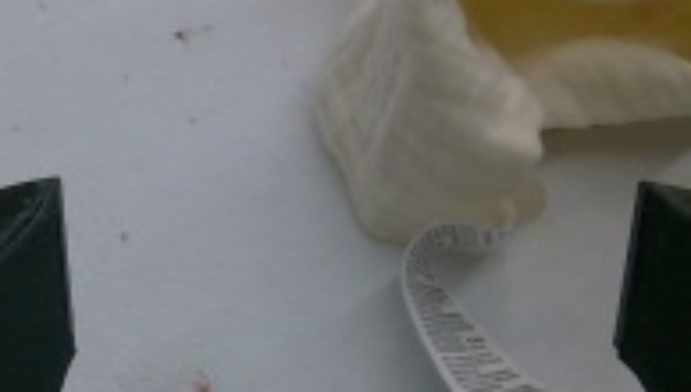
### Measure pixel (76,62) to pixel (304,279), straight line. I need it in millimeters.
117 mm

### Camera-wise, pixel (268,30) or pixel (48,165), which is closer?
Pixel (48,165)

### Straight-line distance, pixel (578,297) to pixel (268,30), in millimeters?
136 mm

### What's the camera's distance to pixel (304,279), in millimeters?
197 mm

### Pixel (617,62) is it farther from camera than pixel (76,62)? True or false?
False

